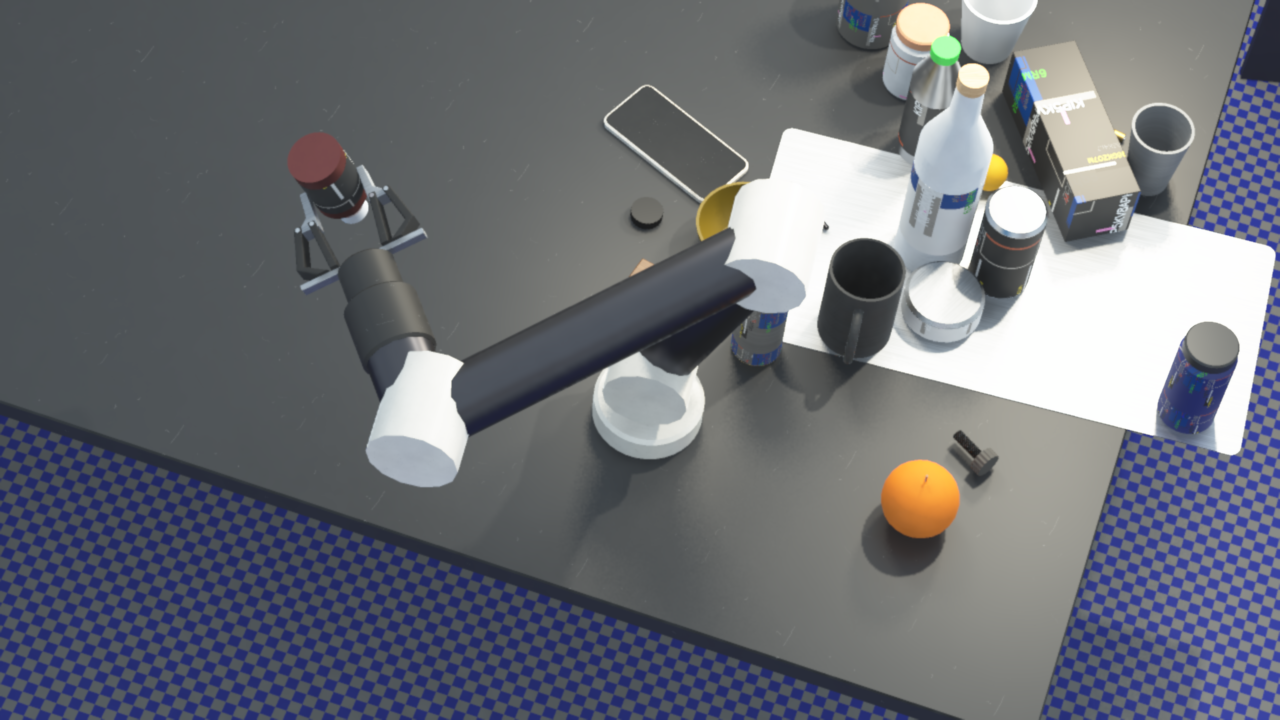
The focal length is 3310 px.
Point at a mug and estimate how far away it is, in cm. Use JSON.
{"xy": [860, 298], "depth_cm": 335.7}
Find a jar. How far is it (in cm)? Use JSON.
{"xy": [1198, 377], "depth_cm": 333.1}
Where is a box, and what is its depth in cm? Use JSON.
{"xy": [1070, 141], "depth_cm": 352.7}
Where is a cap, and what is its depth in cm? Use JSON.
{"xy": [646, 213], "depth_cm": 351.3}
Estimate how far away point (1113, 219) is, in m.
3.532
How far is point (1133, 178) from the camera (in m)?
3.507
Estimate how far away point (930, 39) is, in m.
3.548
